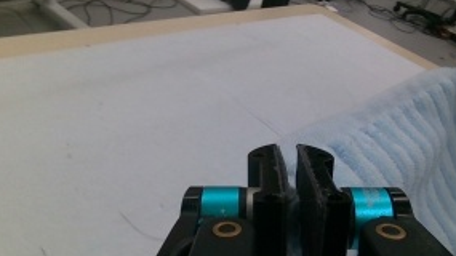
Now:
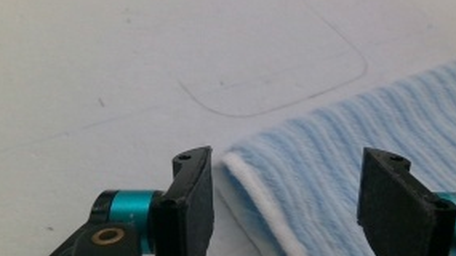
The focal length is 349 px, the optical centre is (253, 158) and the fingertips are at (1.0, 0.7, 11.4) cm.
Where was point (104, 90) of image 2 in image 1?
[46, 237]
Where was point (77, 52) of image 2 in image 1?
[18, 200]
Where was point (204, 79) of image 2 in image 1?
[144, 205]
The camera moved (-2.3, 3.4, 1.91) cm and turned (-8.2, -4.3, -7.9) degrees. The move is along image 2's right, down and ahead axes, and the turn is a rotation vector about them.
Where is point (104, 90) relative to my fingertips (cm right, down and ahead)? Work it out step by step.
Same point in image 1: (46, 237)
Lens distortion: small
Without the rotation = (46, 237) rotated by (8.2, 4.3, 7.9) degrees = (78, 158)
Shift in y = 158 − 90 = 68 px
Pixels from centre = 158 − 158 = 0 px
Depth = (focal length × move down − pixels from centre × move ahead) / shift = (349 × 3.4 − 0 × 1.91) / 68 = (1186.6 − 0) / 68 = 1186.6 / 68 = 17.4 cm
Right of the camera = (x − centre x) × depth / focal length = (104 − 253) × 17.4 / 349 = -7.4 cm
Down from the camera = (y − centre y) × depth / focal length = (90 − 158) × 17.4 / 349 = -3.4 cm
Offset = (right, down, depth) − fingertips = (-7.4, -3.4, 17.4) − (1.0, 0.7, 11.4) = (-8.4, -4.1, 6.0) cm
Would closing now pinch that exact spot? no
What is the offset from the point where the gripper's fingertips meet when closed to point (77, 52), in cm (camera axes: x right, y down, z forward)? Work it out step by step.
Same point in image 1: (18, 200)
Lens distortion: small
Without the rotation = (18, 200) rotated by (8.2, 4.3, 7.9) degrees = (54, 120)
Shift in y = 120 − 52 = 68 px
Pixels from centre = 120 − 158 = -38 px
Depth = (focal length × move down − pixels from centre × move ahead) / shift = (349 × 3.4 − (-38) × 1.91) / 68 = (1186.6 − (-72.58)) / 68 = 1259.18 / 68 = 18.5 cm
Right of the camera = (x − centre x) × depth / focal length = (77 − 253) × 18.5 / 349 = -9.3 cm
Down from the camera = (y − centre y) × depth / focal length = (52 − 158) × 18.5 / 349 = -5.6 cm
Offset = (right, down, depth) − fingertips = (-9.3, -5.6, 18.5) − (1.0, 0.7, 11.4) = (-10.3, -6.3, 7.1) cm
Would closing now pinch that exact spot? no
